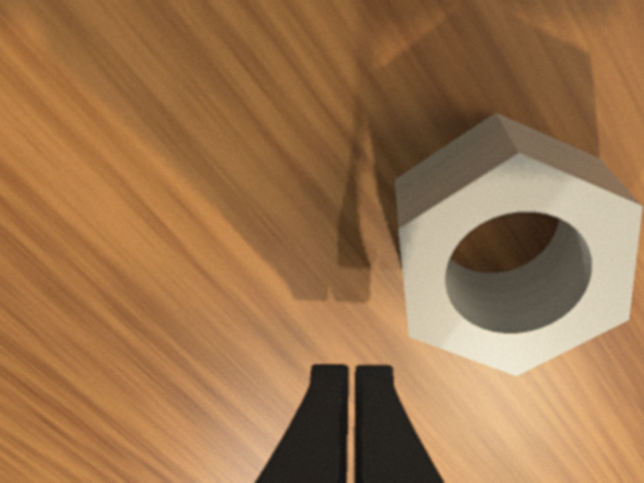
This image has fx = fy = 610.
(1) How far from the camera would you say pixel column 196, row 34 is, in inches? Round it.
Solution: Close to 4 in.
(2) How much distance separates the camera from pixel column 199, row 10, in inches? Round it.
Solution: 4 in, roughly.
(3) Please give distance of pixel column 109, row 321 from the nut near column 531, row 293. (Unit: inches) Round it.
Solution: approx 4 in
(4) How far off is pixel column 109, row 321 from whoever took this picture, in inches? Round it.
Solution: 5 in.
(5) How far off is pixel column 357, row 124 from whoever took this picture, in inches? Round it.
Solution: Depth: 4 in.
